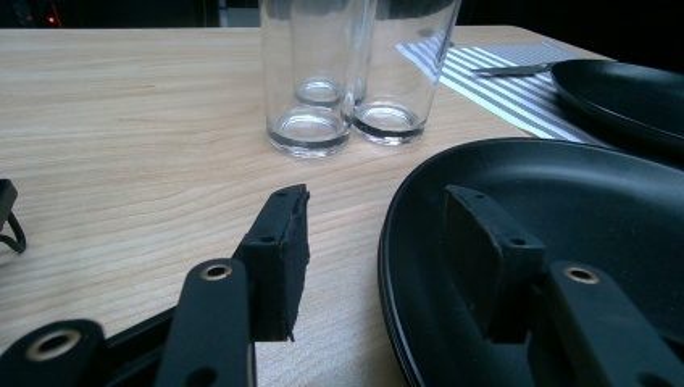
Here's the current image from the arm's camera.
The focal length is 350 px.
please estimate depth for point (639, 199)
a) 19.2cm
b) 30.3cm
a
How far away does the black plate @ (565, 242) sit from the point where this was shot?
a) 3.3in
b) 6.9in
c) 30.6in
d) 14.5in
b
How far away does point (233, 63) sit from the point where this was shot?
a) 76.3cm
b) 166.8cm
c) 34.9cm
c
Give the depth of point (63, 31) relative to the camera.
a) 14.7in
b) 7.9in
a
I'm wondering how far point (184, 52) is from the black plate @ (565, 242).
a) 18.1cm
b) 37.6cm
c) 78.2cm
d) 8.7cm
b
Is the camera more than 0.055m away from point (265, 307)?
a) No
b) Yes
b
